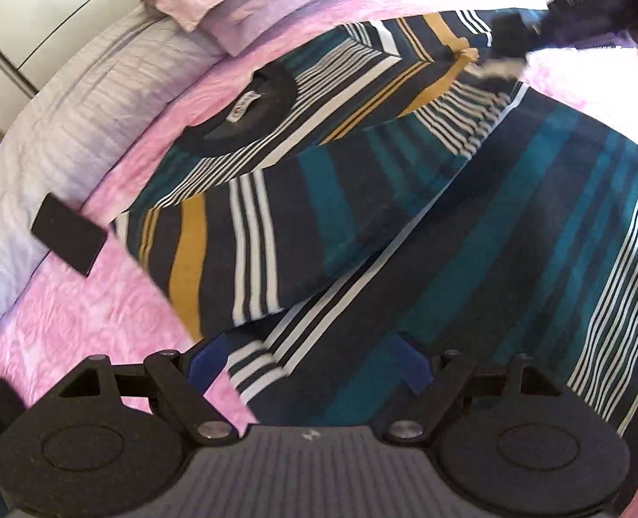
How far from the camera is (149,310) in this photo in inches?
11.66

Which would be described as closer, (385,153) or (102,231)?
(385,153)

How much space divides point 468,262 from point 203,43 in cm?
49.6

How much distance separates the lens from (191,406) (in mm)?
67

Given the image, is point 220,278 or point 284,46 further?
point 284,46

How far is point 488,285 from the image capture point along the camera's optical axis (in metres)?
0.21

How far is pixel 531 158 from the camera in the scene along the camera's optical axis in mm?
238

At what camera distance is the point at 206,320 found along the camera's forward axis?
0.812 ft

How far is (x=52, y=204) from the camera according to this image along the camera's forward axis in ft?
1.17

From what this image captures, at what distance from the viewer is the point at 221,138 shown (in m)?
0.36

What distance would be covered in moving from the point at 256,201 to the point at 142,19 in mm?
620

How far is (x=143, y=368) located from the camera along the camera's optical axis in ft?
0.29

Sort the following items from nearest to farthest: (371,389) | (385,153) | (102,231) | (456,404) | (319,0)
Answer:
1. (456,404)
2. (371,389)
3. (385,153)
4. (102,231)
5. (319,0)

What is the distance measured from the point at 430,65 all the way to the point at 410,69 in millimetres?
26

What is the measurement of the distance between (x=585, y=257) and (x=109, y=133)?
0.59m

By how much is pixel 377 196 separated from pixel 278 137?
146 mm

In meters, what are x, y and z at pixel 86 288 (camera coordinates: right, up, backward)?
(-0.303, -0.039, -0.341)

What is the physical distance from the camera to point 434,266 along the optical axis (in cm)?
23.0

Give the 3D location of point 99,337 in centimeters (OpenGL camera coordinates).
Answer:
(-25.3, -9.1, -30.2)

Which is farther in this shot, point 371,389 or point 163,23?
point 163,23

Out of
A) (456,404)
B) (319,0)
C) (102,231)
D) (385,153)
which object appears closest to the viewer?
(456,404)

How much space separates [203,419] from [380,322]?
0.18m

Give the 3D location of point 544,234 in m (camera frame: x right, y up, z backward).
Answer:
(0.177, 0.019, -0.208)
